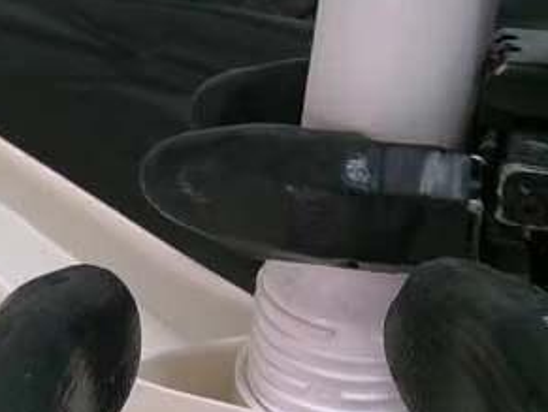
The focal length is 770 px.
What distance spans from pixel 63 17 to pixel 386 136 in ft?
1.222

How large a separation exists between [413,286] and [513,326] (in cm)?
2.3

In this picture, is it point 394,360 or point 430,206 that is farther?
point 430,206

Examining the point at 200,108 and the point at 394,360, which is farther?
the point at 200,108

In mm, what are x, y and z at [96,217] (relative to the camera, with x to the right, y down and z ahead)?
(-66, 4, 284)

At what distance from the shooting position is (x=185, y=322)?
0.261 meters

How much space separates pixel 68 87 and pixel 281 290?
28.9 cm

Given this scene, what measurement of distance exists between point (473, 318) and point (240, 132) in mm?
103

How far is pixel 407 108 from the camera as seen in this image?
0.176 metres

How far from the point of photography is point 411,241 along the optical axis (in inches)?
6.52

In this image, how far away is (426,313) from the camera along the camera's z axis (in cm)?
9.1

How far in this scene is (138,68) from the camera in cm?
46.1

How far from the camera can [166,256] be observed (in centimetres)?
26.9

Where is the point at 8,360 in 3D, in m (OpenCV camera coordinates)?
(-0.025, 0.014, 0.069)

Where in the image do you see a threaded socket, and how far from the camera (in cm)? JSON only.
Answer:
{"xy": [334, 367], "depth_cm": 20.0}

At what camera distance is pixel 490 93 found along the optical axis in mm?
175

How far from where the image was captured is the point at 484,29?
6.98 inches
